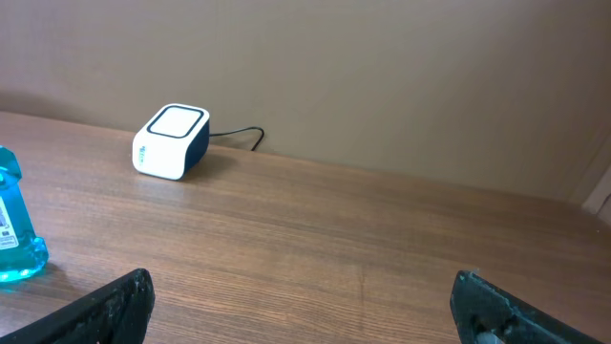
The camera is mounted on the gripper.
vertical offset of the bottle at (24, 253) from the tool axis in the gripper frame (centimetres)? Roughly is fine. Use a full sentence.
In the gripper's frame, the vertical correction needed to align with the bottle at (24, 253) is 12 cm down.
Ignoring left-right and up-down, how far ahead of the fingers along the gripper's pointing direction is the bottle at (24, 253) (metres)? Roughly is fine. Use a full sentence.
In the pointing direction, the distance still to close between the jaws and the bottle at (24, 253) is 0.15 m.
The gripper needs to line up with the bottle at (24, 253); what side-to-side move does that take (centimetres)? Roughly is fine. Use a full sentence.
The left/right displacement of the bottle at (24, 253) relative to the tool tip is 26 cm to the left.
